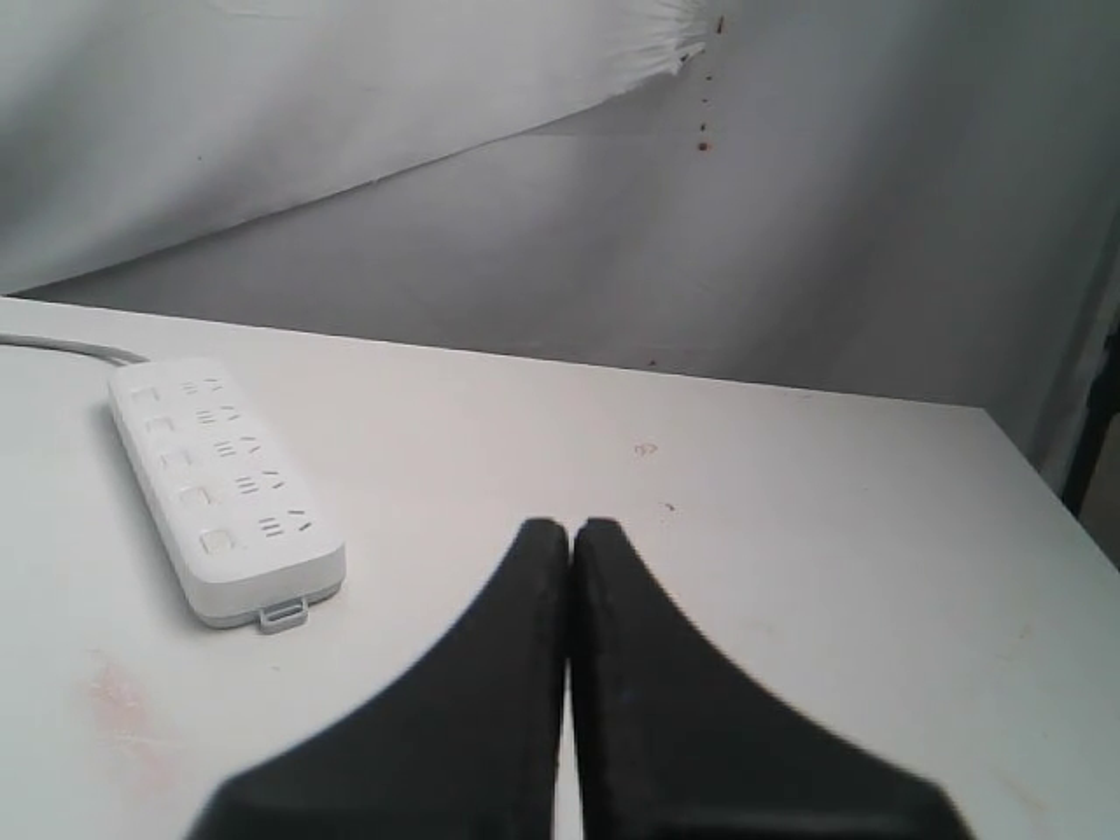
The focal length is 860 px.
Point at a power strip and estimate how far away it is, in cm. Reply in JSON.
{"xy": [219, 482], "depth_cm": 45.5}
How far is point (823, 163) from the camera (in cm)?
92.0
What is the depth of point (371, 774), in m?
0.06
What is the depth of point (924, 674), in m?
0.42
